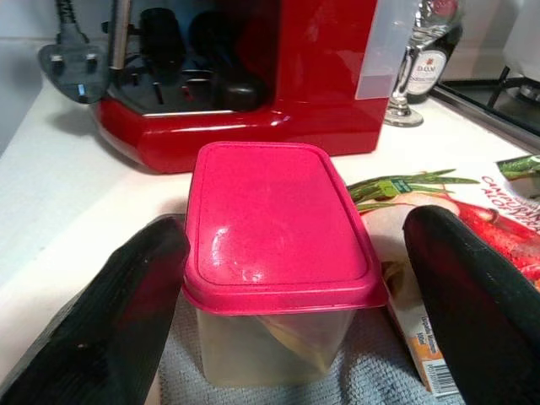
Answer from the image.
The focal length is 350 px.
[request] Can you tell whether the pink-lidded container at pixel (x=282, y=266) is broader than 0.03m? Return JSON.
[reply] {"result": true}
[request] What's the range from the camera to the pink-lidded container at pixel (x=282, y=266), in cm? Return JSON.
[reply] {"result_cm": 10.0}
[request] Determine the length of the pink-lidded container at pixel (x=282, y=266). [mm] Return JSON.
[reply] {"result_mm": 98}
